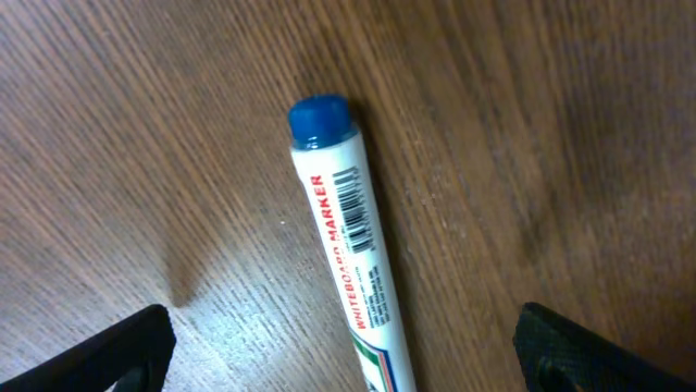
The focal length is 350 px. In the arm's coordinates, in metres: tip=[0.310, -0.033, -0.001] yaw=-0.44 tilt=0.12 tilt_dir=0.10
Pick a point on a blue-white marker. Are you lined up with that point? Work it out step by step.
Blue-white marker: pixel (330, 158)
Where the gripper would land: (345, 321)
Offset right in the picture ≈ -0.003 m
Offset up in the picture ≈ 0.047 m
Picture right, in the arm's axes = (cos(yaw), sin(yaw)) = (cos(-0.44), sin(-0.44)) = (0.905, -0.426)
Picture up, in the arm's axes = (-sin(yaw), cos(yaw)) = (0.426, 0.905)
Move = offset right · picture right + offset up · picture up = -0.003 · (0.905, -0.426) + 0.047 · (0.426, 0.905) = (0.017, 0.044) m
New position = tip + move = (0.310, -0.033) + (0.017, 0.044) = (0.327, 0.011) m
Length of the move = √(0.017² + 0.044²) = 0.047 m
Lined up (within 0.02 m)? 0.047 ≥ 0.02, so no
